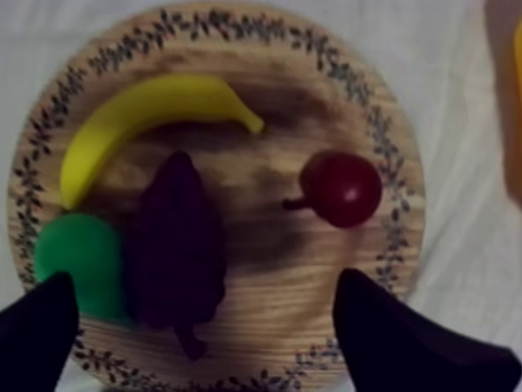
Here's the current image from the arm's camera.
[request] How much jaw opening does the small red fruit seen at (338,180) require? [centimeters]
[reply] 4.3cm
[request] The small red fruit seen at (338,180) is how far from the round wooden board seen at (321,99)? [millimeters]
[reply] 68mm
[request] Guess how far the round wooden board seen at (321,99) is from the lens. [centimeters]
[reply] 27.3cm
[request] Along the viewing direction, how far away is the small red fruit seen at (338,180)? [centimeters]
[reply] 23.6cm
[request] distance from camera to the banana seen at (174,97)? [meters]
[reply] 0.253m
